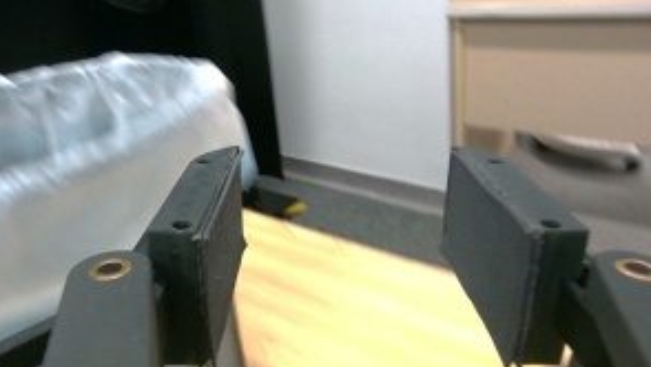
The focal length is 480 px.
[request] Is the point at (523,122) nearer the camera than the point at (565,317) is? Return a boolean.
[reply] False
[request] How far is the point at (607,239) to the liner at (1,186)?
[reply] 1.62m.
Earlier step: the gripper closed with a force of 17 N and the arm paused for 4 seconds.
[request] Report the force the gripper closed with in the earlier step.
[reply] 17 N
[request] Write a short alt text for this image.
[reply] Gripper above a wooden surface beside a lined bin
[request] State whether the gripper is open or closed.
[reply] The gripper is open.
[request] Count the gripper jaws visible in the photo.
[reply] There are two gripper jaws visible.
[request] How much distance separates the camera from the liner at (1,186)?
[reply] 0.18m.
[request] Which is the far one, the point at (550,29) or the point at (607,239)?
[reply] The point at (607,239).
